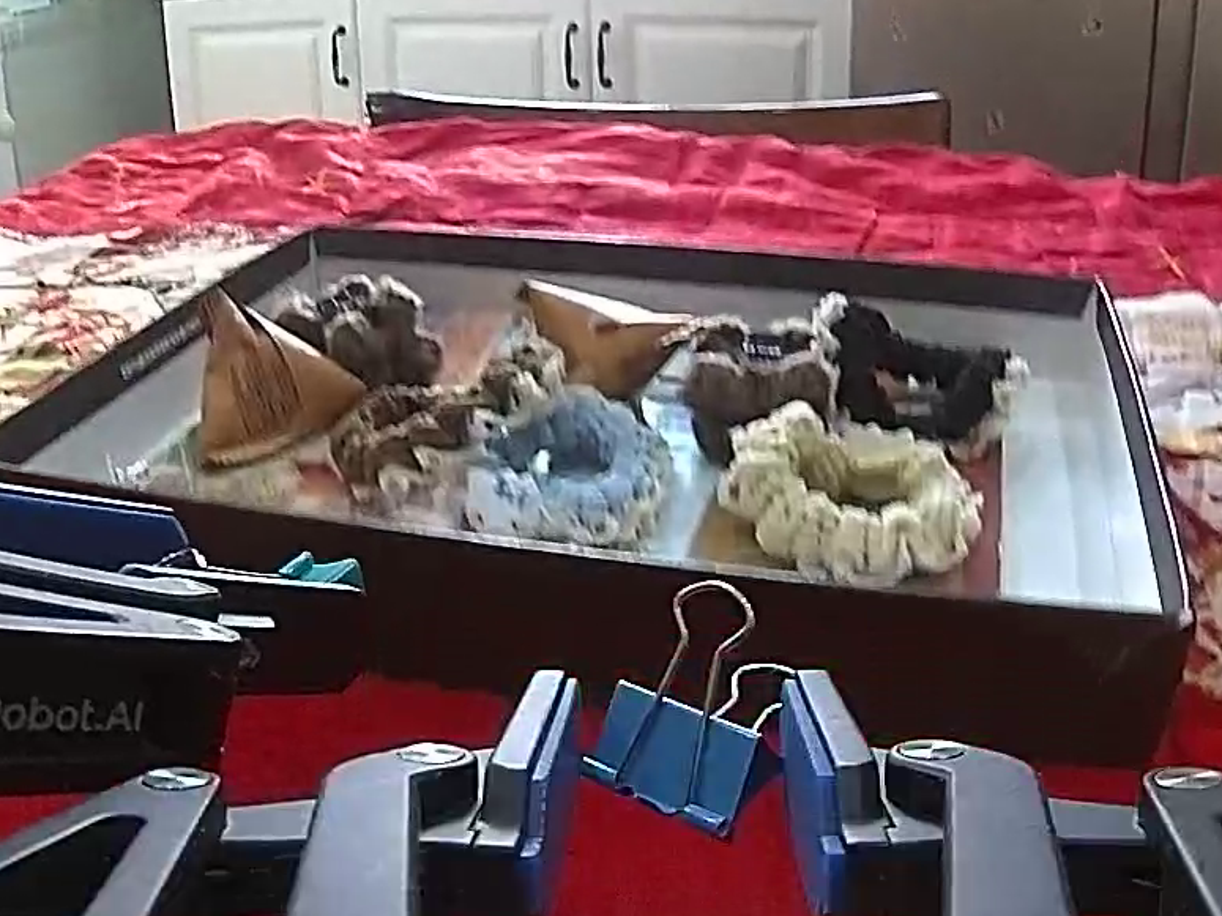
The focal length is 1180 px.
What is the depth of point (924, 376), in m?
0.385
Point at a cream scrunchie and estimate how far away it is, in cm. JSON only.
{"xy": [879, 528], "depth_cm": 29.7}
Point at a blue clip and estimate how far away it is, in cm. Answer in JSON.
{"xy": [686, 763], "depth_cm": 13.7}
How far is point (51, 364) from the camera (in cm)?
44.9
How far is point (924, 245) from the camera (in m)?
0.560
